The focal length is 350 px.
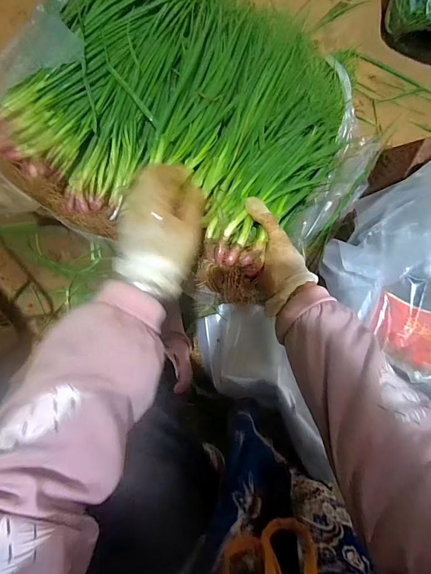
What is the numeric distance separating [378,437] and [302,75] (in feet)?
1.935

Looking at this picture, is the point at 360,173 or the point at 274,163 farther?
the point at 360,173

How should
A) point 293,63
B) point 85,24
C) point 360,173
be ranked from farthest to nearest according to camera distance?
point 360,173, point 293,63, point 85,24

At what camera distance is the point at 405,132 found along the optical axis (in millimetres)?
747

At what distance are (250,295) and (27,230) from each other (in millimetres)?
587

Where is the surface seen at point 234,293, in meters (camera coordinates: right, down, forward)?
(0.020, 0.001, 0.408)

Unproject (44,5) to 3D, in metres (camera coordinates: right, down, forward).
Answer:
(-0.322, -0.533, 0.564)

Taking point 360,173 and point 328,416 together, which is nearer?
point 328,416

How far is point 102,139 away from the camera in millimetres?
481

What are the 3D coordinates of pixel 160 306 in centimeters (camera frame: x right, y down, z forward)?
(-5.0, 1.3, 32.1)

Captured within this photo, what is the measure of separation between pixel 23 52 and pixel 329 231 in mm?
658

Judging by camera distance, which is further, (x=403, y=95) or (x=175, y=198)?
(x=403, y=95)

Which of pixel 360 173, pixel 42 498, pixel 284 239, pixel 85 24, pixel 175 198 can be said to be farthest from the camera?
pixel 360 173

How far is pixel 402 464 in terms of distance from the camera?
0.917ft

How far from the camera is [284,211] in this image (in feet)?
1.542

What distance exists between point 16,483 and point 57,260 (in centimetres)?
59.2

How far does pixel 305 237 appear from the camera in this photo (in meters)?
0.739

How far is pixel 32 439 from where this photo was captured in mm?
263

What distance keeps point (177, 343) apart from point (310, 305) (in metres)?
0.336

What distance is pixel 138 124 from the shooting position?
49.3 cm

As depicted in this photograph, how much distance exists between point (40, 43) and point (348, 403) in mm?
646

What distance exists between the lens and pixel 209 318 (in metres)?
0.715

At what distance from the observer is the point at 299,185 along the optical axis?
509mm
